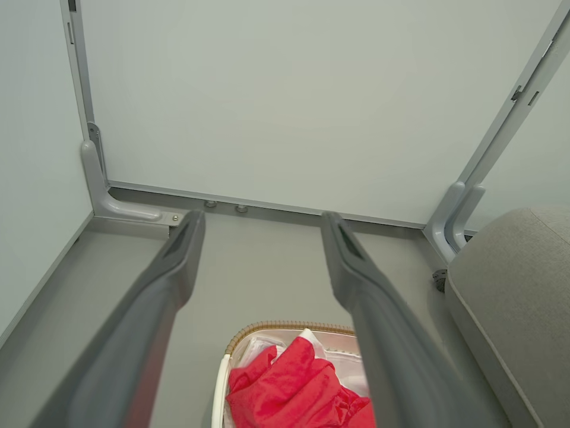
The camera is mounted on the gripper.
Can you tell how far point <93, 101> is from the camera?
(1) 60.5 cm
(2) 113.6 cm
(1) 60.5 cm
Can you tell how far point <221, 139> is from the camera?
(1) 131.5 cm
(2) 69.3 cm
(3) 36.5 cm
(2) 69.3 cm
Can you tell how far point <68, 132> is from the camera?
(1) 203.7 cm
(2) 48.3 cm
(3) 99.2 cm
(2) 48.3 cm
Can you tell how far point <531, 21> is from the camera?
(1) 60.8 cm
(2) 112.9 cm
(1) 60.8 cm
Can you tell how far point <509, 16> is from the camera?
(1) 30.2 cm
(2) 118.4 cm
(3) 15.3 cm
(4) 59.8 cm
(4) 59.8 cm
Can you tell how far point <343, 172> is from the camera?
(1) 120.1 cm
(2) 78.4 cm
(2) 78.4 cm
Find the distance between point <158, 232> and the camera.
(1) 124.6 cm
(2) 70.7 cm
(2) 70.7 cm
